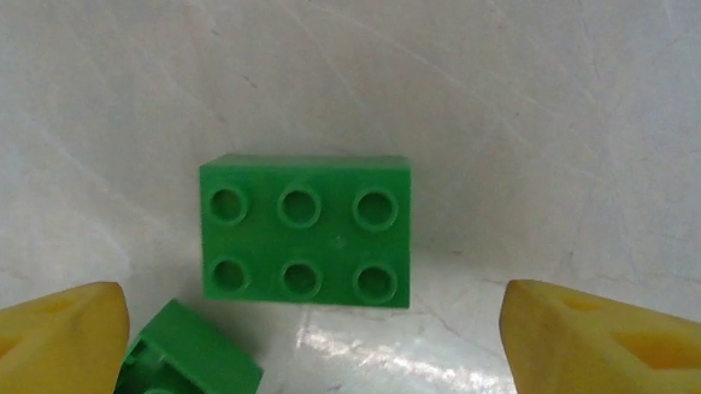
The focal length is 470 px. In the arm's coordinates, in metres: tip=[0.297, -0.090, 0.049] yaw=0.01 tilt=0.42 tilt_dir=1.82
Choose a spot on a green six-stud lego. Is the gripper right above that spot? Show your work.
Green six-stud lego: pixel (305, 229)
Going straight down, the gripper lands at: (317, 288)
Gap right in the image ~ -0.003 m
Gap up in the image ~ 0.013 m
Image right, in the arm's axes = (cos(yaw), sin(yaw)) = (cos(0.01), sin(0.01)) = (1.000, 0.010)
Image up, in the arm's axes = (-sin(yaw), cos(yaw)) = (-0.010, 1.000)
Move = gap right * image right + gap up * image up = -0.003 * (1.000, 0.010) + 0.013 * (-0.010, 1.000) = (-0.003, 0.013) m
New position = tip + move = (0.297, -0.090) + (-0.003, 0.013) = (0.294, -0.077) m
Length of the move = sqrt((-0.003)**2 + 0.013**2) = 0.013 m
Lined up (within 0.02 m)? 0.013 < 0.02, so yes
